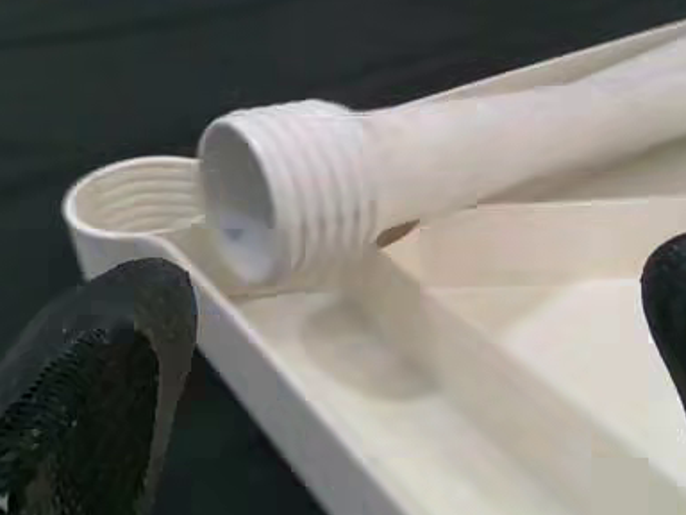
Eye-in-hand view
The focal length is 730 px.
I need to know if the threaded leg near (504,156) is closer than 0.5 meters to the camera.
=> Yes.
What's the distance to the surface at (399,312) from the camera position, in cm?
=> 20.5 centimeters.
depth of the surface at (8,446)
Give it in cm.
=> 6.4 centimeters.
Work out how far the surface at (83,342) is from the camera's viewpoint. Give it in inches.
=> 2.9 inches.
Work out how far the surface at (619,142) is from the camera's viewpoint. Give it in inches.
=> 9.7 inches.
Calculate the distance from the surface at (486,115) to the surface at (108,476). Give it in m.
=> 0.169 meters.
